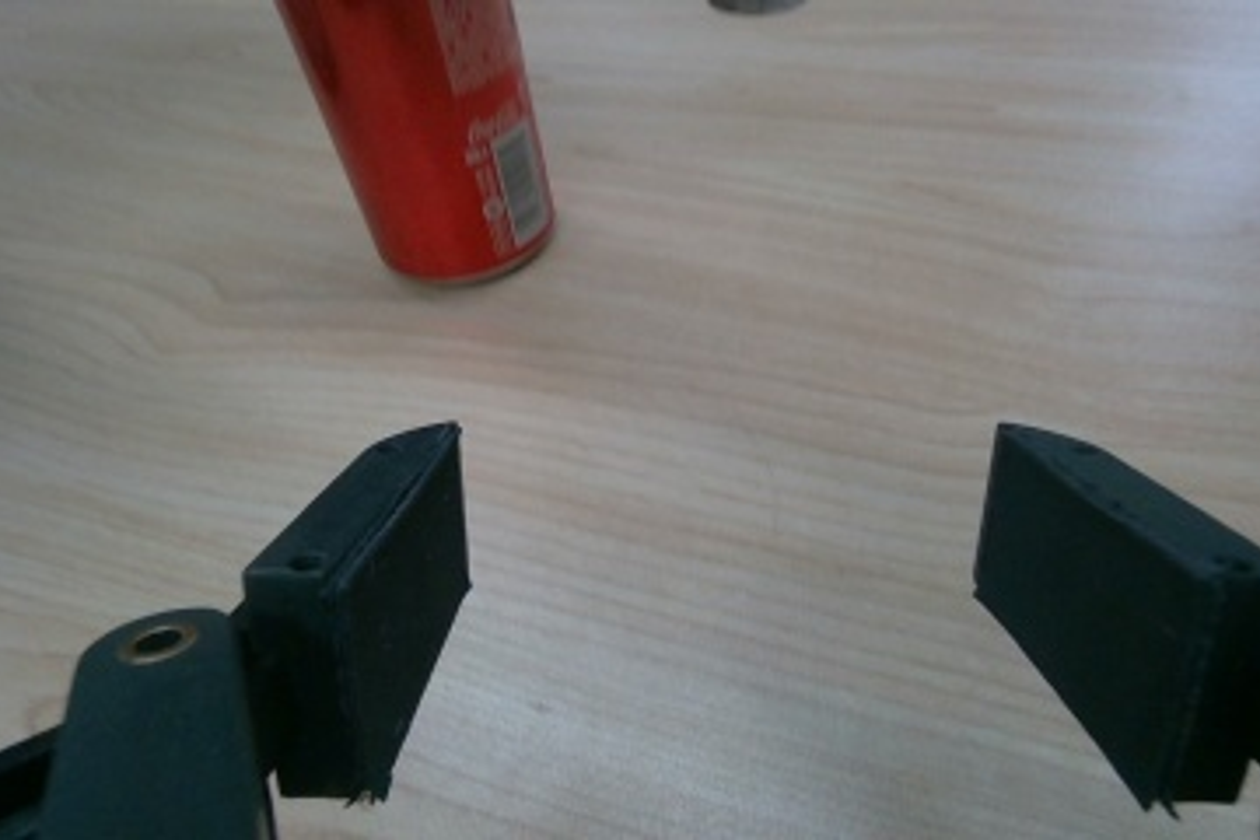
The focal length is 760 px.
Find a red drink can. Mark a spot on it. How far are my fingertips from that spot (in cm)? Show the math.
Where the fingertips would meet: pixel (716, 478), depth ≈ 11.2 cm
Red drink can: pixel (425, 131), depth ≈ 19.2 cm
Forward = object depth − fingertip depth = 19.2 − 11.2 = 8.0 cm
Right of the fingertips ≈ -6.7 cm
Down from the fingertips ≈ -8.2 cm
Total distance = √(forward² + right² + down²) = √(8.0² + (-6.7)² + (-8.2)²) = 13.3 cm
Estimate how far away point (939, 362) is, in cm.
19.4
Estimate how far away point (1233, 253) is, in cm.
21.3
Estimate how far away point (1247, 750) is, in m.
0.069
